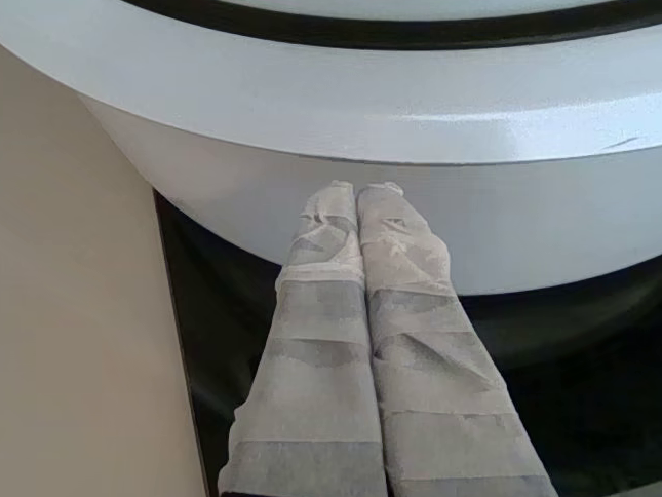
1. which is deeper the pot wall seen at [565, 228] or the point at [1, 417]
The point at [1, 417].
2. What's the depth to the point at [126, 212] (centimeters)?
27.7 cm.
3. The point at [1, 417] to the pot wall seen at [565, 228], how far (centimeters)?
21.1 cm.
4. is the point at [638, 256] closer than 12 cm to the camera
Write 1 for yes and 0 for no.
0
